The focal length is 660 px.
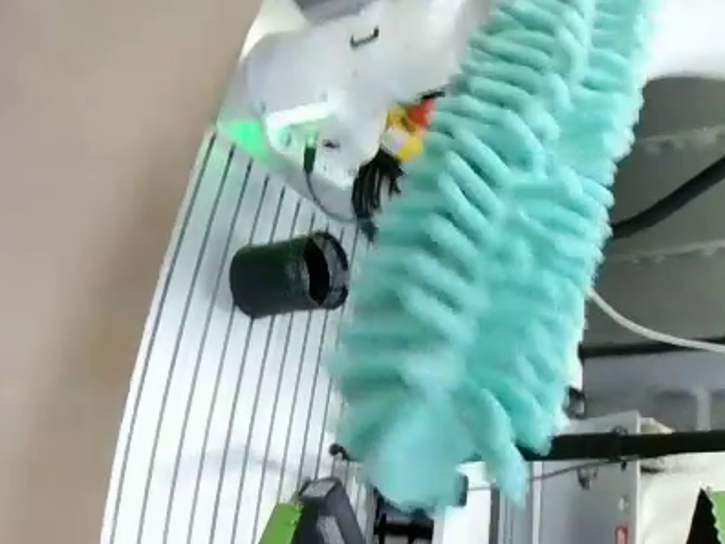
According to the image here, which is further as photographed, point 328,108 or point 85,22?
point 328,108

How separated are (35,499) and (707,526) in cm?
34.3

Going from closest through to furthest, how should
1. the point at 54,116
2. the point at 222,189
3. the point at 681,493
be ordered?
the point at 54,116 < the point at 222,189 < the point at 681,493

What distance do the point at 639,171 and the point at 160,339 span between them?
2.567m

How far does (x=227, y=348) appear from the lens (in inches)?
26.62

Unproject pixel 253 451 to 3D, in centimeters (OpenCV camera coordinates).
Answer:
(-11.8, 18.8, 68.2)

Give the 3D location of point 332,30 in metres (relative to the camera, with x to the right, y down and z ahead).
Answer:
(-0.037, -0.261, 0.686)

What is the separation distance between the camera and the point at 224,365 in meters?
0.667

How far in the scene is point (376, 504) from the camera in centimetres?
84.0

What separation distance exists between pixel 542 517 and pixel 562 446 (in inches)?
22.33

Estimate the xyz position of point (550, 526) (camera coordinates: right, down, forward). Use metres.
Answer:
(0.298, 0.410, 0.984)

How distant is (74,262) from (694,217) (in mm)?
2577

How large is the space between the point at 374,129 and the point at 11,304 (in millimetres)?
502

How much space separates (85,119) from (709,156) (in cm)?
271.9

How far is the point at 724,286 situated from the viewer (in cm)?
228.1

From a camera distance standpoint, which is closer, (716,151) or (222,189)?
(222,189)

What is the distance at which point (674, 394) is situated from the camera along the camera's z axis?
2356 mm

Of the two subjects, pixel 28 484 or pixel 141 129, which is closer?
pixel 28 484

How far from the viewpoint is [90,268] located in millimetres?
391

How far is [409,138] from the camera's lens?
89.1 cm

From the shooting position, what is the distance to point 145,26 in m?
0.447

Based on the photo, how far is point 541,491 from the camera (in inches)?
40.19

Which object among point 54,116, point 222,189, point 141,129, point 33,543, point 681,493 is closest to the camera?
point 33,543
